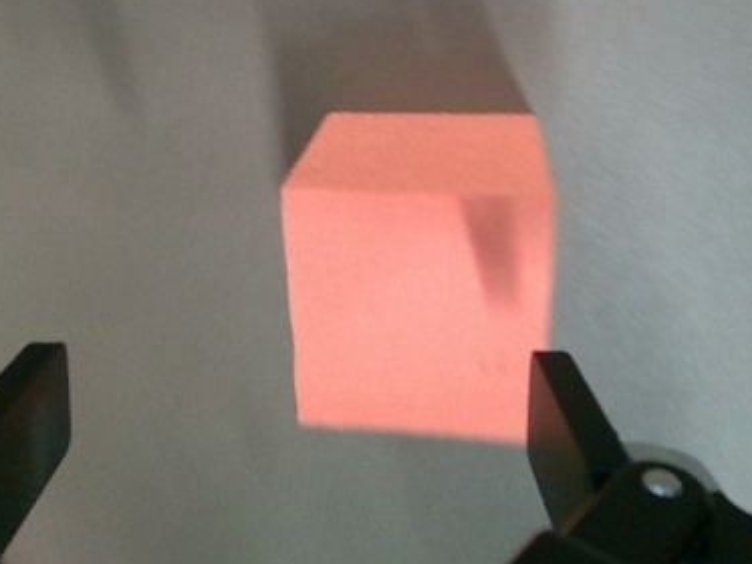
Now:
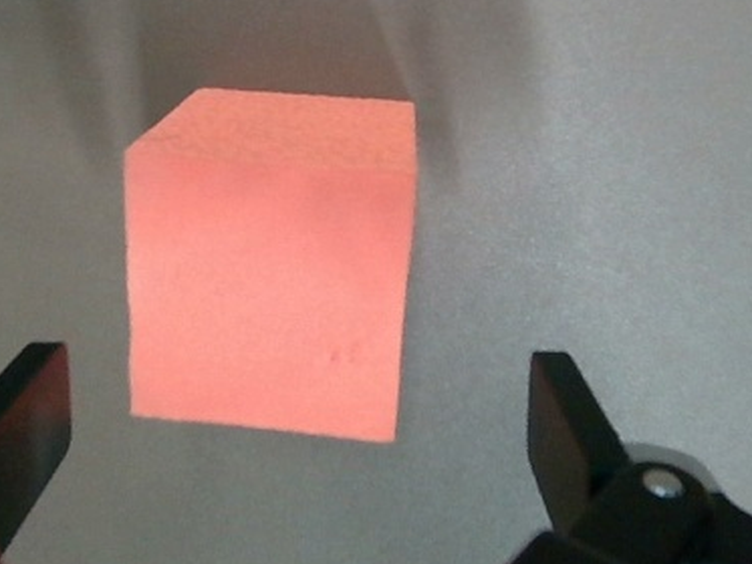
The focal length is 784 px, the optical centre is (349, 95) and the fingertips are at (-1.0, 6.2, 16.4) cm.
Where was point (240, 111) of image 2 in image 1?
[376, 137]
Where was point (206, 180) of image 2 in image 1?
[357, 209]
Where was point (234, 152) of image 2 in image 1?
[380, 182]
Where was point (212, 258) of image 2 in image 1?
[367, 280]
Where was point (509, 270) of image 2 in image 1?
[636, 277]
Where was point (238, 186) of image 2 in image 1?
[386, 213]
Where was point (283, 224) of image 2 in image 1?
[431, 247]
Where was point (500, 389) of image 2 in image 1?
[628, 388]
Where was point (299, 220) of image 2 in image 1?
[446, 243]
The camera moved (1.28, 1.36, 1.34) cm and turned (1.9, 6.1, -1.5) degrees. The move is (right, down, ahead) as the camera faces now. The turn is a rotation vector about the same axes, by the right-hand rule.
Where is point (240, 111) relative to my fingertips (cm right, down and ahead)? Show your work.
In image 1: (376, 137)
Lens distortion: small
With the camera's turn undone = (376, 137) rotated by (-1.9, -6.1, 1.5) degrees = (291, 163)
Shift in y = 163 − 111 = 52 px
Pixels from centre = 163 − 95 = 68 px
Depth = (focal length × move down − pixels from centre × move ahead) ÷ shift = (784 × 1.36 − 68 × 1.34) ÷ 52 = (1066.24 − 91.12) ÷ 52 = 975.12 ÷ 52 = 18.8 cm
Right of the camera = (x − centre x) × depth ÷ focal length = (240 − 349) × 18.8 ÷ 784 = -2.6 cm
Down from the camera = (y − centre y) × depth ÷ focal length = (111 − 95) × 18.8 ÷ 784 = 0.4 cm
Offset = (right, down, depth) − fingertips = (-2.6, 0.4, 18.8) − (-1.0, 6.2, 16.4) = (-1.6, -5.8, 2.4) cm
Between the fingers? no
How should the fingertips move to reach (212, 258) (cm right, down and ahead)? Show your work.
In image 1: (367, 280)
Lens distortion: small
With the camera's turn undone = (367, 280) rotated by (-1.9, -6.1, 1.5) degrees = (278, 308)
Shift in x = 278 − 212 = 66 px
Pixels from centre = 278 − 349 = -71 px
Depth = (focal length × move right − pixels from centre × move ahead) ÷ shift = (784 × 1.28 − (-71) × 1.34) ÷ 66 = (1003.52 − (-95.14)) ÷ 66 = 1098.66 ÷ 66 = 16.6 cm
Right of the camera = (x − centre x) × depth ÷ focal length = (212 − 349) × 16.6 ÷ 784 = -2.9 cm
Down from the camera = (y − centre y) × depth ÷ focal length = (258 − 95) × 16.6 ÷ 784 = 3.5 cm
Offset = (right, down, depth) − fingertips = (-2.9, 3.5, 16.6) − (-1.0, 6.2, 16.4) = (-1.9, -2.7, 0.2) cm
Between the fingers? no
